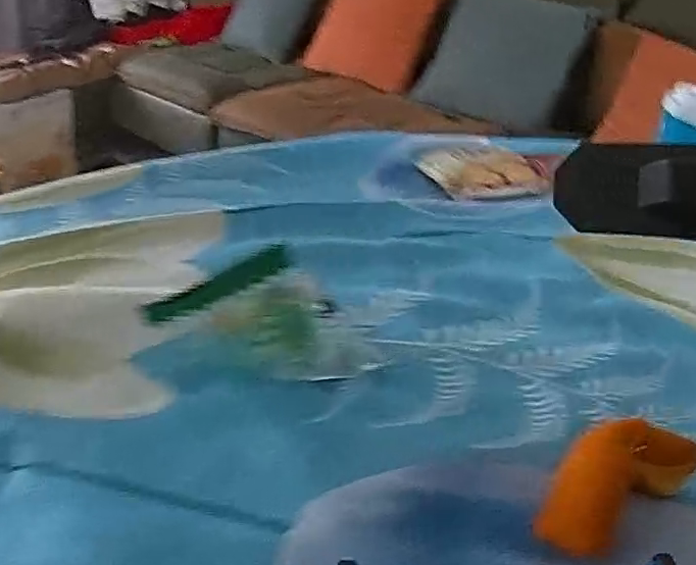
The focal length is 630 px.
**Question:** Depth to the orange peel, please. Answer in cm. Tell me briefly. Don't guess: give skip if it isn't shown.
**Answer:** About 14.1 centimetres from the camera.

